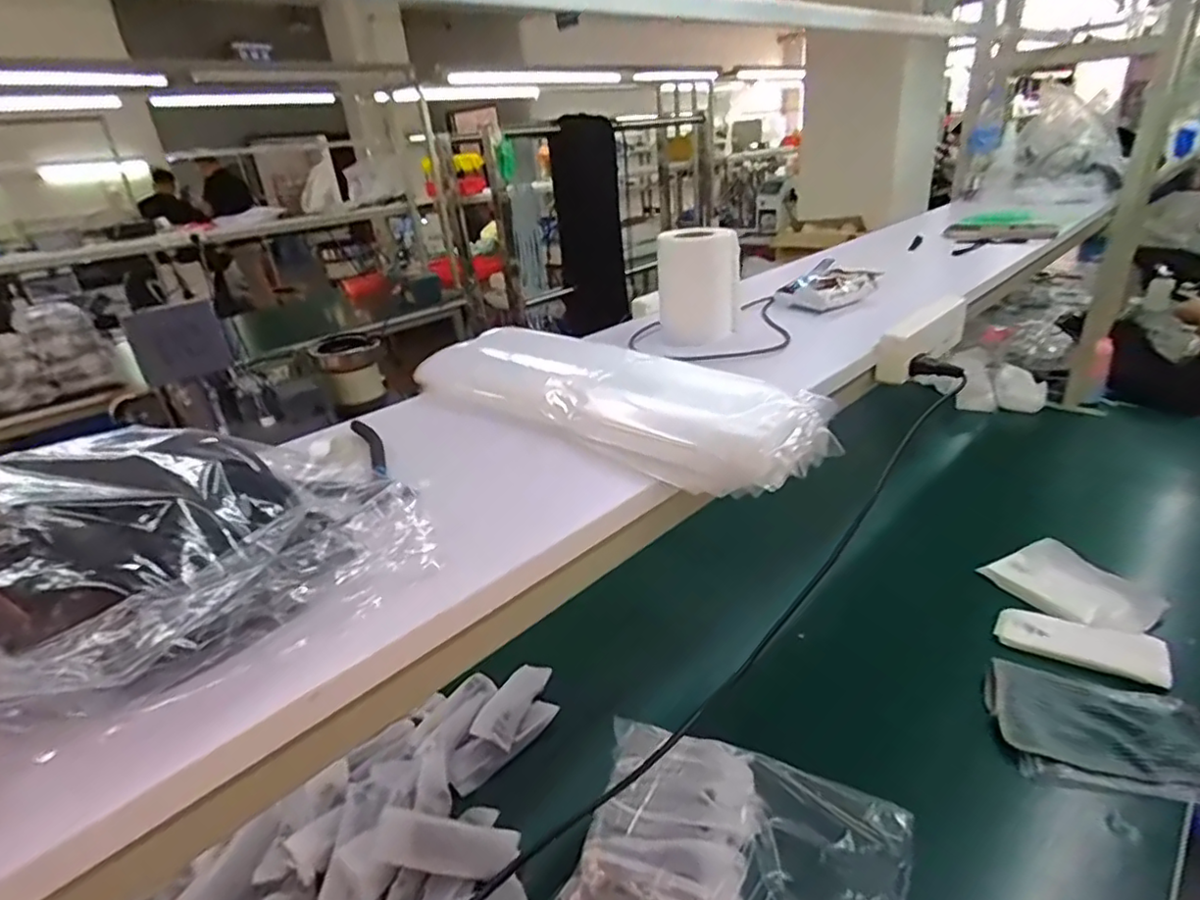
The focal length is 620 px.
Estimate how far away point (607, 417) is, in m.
0.503
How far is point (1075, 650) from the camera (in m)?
0.855
